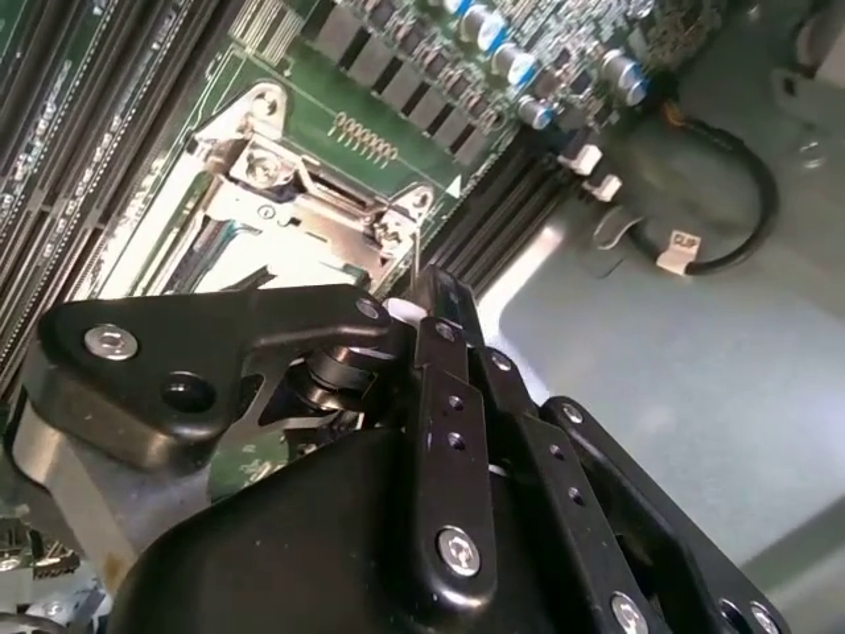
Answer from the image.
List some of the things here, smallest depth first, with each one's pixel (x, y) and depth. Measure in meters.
- black memory slot: [57, 23]; 0.089 m
- black memory slot: [361, 37]; 0.112 m
- black memory slot: [395, 64]; 0.120 m
- silver cylindrical capacitor: [479, 25]; 0.122 m
- green motherboard: [317, 140]; 0.129 m
- silver cylindrical capacitor: [518, 66]; 0.133 m
- silver cylindrical capacitor: [536, 114]; 0.150 m
- silver cylindrical capacitor: [625, 74]; 0.155 m
- black cable: [725, 141]; 0.160 m

